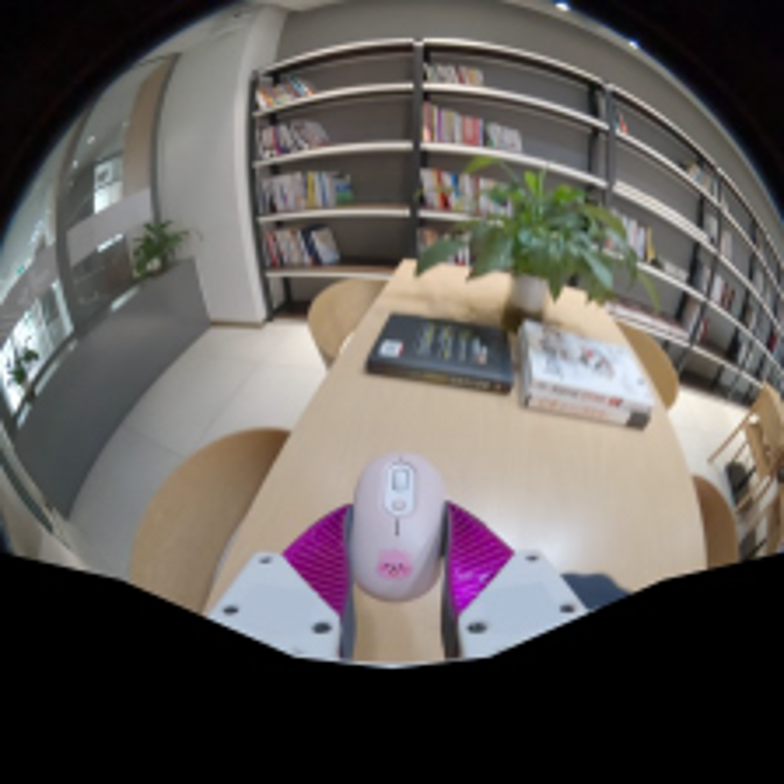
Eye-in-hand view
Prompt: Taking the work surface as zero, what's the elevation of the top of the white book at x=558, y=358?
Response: Its top is 54 millimetres up.

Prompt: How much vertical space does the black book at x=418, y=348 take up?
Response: Its top is 32 millimetres up.

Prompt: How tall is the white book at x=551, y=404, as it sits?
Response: I'd say 26 millimetres.

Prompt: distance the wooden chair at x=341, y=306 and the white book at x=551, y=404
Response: Looks like 658 millimetres.

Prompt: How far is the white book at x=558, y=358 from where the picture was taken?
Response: Close to 488 millimetres.

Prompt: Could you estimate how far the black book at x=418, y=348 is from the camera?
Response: It's 539 millimetres away.

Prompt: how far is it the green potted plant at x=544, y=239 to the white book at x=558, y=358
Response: Approximately 216 millimetres.

